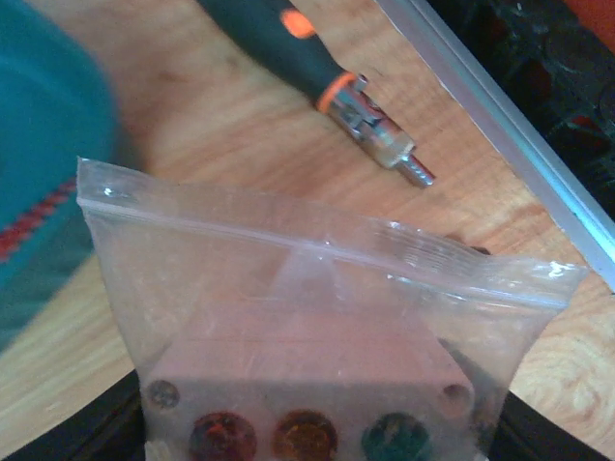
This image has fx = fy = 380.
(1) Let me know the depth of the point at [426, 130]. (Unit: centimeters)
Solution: Roughly 22.5 cm.
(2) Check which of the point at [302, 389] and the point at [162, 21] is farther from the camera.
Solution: The point at [162, 21].
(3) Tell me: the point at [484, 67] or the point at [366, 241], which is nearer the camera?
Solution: The point at [366, 241].
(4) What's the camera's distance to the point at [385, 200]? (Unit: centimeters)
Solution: Roughly 21.3 cm.
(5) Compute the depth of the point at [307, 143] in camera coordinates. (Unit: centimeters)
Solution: Roughly 21.9 cm.
